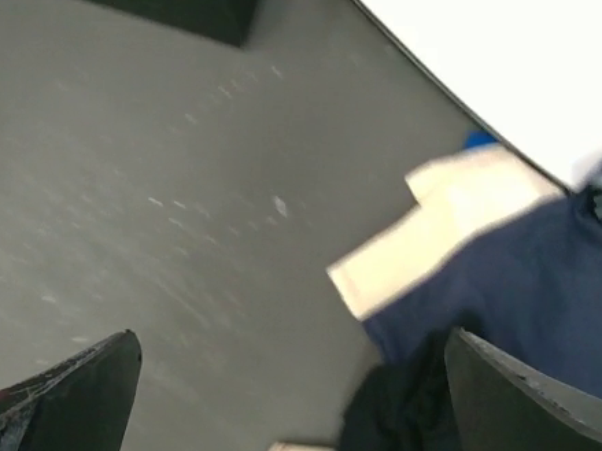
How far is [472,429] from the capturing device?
0.121 m

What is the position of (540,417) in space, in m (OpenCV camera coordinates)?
(0.041, 0.033, 0.088)

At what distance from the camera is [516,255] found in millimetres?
296

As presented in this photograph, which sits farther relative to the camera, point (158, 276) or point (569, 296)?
point (158, 276)

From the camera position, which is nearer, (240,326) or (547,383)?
(547,383)

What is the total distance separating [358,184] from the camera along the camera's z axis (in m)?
0.342

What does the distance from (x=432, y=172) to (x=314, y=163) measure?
0.073 meters

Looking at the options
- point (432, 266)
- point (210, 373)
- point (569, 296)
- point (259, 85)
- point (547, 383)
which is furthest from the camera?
point (259, 85)

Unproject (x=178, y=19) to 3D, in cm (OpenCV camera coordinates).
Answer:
(-7.6, -12.7, 34.6)

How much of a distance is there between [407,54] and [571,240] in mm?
147

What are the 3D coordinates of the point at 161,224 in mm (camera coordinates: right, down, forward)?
(-90, 0, 349)

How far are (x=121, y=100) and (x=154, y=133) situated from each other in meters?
0.032

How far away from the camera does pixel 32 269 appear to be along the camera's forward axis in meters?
0.352

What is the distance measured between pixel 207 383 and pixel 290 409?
0.055 m

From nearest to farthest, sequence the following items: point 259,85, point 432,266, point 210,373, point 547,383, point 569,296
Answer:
point 547,383, point 569,296, point 432,266, point 210,373, point 259,85

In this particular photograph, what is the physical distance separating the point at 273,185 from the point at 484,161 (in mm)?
130

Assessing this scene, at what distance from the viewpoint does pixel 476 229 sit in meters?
0.301

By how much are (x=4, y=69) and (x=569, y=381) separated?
39.7 centimetres

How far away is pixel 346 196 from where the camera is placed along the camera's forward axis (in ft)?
1.120

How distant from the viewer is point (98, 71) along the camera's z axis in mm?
365

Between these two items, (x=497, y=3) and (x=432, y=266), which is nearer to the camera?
(x=432, y=266)

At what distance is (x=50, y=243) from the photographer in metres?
0.353

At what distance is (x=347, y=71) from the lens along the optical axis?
0.352 m
